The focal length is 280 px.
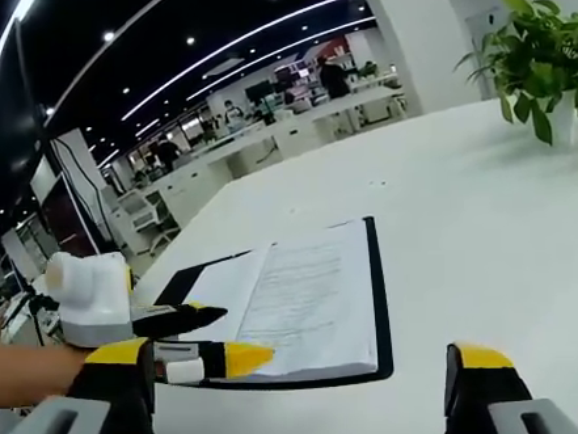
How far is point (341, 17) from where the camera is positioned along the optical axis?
5072 millimetres

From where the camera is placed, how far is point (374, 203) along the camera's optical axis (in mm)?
532

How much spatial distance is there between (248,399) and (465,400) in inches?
9.80

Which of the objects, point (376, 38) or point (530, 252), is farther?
point (376, 38)

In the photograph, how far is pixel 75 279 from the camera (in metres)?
0.15

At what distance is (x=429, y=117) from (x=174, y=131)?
5899mm

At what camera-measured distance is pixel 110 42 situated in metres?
2.22

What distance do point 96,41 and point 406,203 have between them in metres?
3.74

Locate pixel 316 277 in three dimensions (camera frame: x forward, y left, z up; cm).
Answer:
(39.5, -4.0, -8.7)

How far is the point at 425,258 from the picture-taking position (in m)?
0.34

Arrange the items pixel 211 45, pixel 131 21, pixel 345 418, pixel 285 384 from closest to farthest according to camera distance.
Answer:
pixel 345 418 → pixel 285 384 → pixel 131 21 → pixel 211 45

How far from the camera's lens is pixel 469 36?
2.32m

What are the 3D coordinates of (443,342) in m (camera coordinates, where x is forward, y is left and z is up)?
(0.223, -0.154, -0.124)

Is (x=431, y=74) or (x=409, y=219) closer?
(x=409, y=219)

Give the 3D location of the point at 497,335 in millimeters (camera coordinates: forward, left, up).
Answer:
(195, -203, -113)

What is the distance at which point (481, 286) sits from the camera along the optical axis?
254mm

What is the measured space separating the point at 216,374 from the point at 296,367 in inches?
3.83

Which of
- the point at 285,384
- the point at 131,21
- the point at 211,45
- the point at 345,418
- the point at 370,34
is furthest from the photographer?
the point at 370,34

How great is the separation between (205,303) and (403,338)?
13.64 inches

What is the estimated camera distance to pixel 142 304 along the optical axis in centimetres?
57.7

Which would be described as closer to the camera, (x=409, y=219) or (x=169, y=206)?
(x=409, y=219)

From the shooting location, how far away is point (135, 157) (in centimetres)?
537.3

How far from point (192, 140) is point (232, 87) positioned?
5.345 ft
